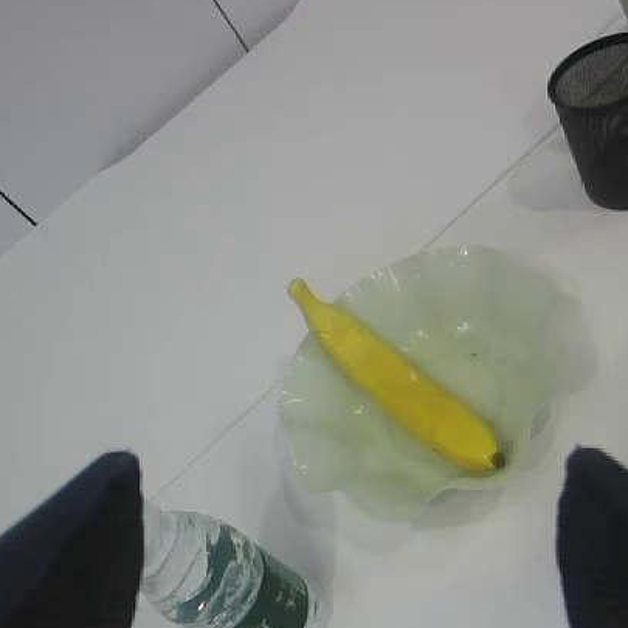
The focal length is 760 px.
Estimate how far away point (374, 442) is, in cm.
57.0
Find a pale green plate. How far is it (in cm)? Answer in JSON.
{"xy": [486, 324], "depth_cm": 57.9}
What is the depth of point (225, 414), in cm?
67.5
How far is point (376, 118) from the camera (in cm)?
85.5
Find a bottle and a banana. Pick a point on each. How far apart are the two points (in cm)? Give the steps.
Bottle: pixel (211, 580), depth ≈ 42.1 cm
Banana: pixel (434, 417), depth ≈ 51.9 cm
Difference in the image plane ≈ 15.5 cm
Depth difference = 51.9 - 42.1 = 9.8 cm
Distance = √(difference in the image plane² + depth difference²) = √(15.5² + 9.8²) = 18.3 cm
